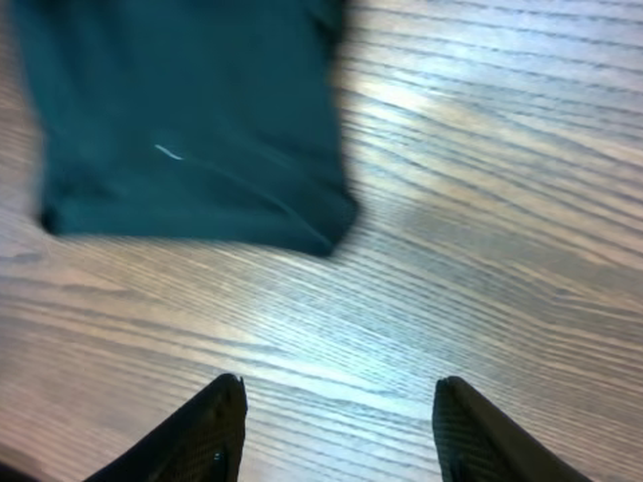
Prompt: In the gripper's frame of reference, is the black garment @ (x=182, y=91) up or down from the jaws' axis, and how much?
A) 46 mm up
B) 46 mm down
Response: A) 46 mm up

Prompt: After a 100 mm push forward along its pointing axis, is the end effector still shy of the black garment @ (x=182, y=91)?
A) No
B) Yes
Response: B) Yes

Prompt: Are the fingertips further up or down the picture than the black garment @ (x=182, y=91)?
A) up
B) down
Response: B) down

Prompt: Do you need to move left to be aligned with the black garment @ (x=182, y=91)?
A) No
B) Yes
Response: B) Yes

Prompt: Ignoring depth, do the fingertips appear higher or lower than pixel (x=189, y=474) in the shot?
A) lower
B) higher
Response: B) higher

